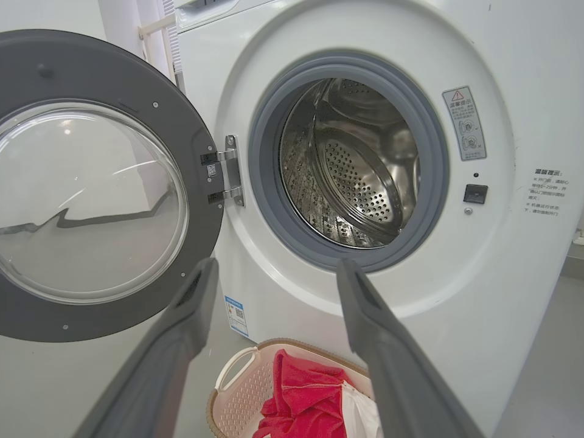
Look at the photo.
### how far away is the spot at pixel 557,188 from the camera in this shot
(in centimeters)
30.1 centimeters

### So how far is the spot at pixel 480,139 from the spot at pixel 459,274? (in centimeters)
16.5 centimeters

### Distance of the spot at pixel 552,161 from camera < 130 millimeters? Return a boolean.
false

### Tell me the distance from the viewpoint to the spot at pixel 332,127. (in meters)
0.818 meters

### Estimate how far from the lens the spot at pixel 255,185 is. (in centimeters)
56.1 centimeters

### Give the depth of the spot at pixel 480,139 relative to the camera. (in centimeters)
34.1 centimeters

